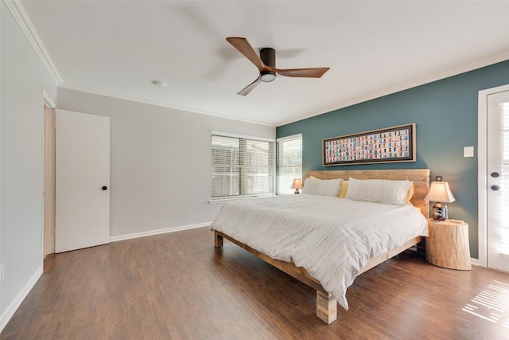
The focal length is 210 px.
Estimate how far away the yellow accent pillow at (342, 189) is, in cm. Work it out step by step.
Endpoints: (345, 180), (341, 198)
True size: about 30.6 cm
Size in the image = sqrt((345 - 341)^2 + (198 - 180)^2) = 18 px
Depth = focal length * true size / size in the image = 210 * 30.6 / 18 = 357.0 cm
